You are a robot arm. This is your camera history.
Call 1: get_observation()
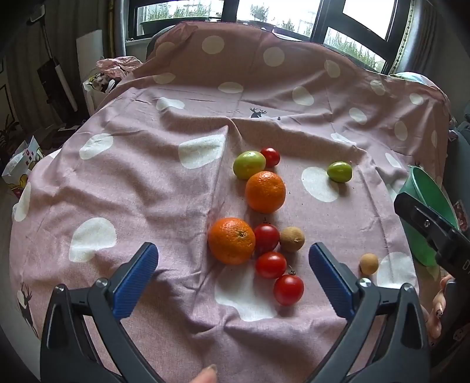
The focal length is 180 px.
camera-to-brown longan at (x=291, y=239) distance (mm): 168
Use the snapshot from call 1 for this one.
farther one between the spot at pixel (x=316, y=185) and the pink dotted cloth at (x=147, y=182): spot at pixel (x=316, y=185)
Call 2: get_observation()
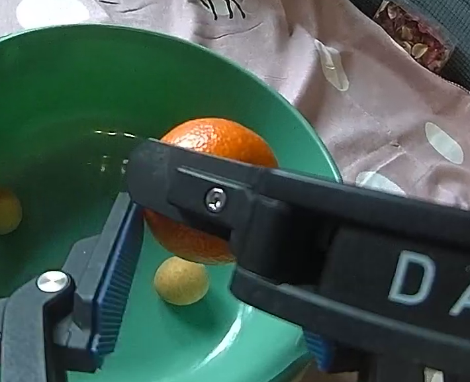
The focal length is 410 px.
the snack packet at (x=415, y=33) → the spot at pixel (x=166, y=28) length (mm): 345
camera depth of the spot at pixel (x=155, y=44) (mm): 221
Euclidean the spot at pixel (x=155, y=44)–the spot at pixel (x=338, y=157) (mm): 202
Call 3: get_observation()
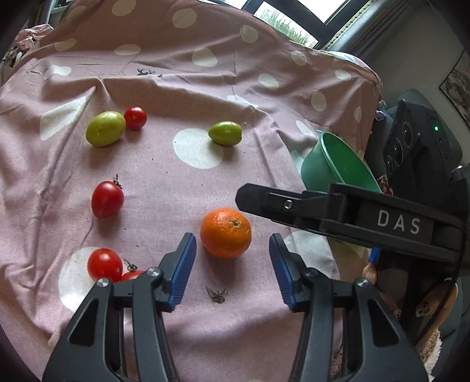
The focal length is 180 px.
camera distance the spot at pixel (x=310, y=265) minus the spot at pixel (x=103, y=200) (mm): 65
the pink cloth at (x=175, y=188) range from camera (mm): 173
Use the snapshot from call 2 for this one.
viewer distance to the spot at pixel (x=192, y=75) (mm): 233
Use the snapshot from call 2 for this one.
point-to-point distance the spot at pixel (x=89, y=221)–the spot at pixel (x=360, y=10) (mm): 506
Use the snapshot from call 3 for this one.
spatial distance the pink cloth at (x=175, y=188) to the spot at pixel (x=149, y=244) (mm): 64
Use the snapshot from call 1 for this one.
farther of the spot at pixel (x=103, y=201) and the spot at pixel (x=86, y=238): spot at pixel (x=103, y=201)
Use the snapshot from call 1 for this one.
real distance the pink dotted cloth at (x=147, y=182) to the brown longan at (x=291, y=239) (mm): 176
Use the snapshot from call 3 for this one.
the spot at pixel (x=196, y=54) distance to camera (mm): 331
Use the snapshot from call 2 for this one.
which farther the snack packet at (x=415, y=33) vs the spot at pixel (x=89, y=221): snack packet at (x=415, y=33)
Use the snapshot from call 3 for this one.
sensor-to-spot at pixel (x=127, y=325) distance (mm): 81
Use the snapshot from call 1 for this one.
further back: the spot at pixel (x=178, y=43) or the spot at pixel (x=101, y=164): spot at pixel (x=178, y=43)
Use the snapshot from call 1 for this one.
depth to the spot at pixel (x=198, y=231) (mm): 151
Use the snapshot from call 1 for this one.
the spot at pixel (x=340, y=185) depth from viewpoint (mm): 259
